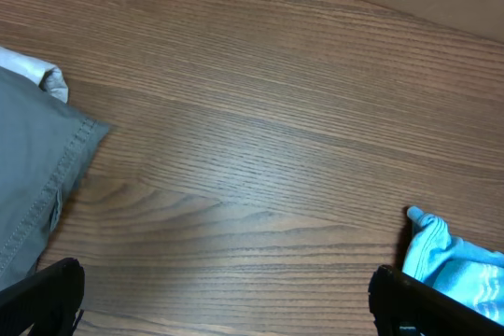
- in this photo, which way does the cloth at <477, 274> have to slide to end up at the grey garment at <13, 140>: right or left?
1: right
2: left
- 2: left
- Which way, up or down in the image, would the grey garment at <13, 140> have to slide to end up at the cloth at <477, 274>?
1: down
2: up
- 1: down
- Would the gripper's fingertips be past the cloth at <477, 274> after a 10 cm push forward?
1: No
2: Yes
- 1: No
- Moving 7 cm along the pointing direction, do the gripper's fingertips overshoot the grey garment at <13, 140>?
1: No
2: Yes
- 1: No
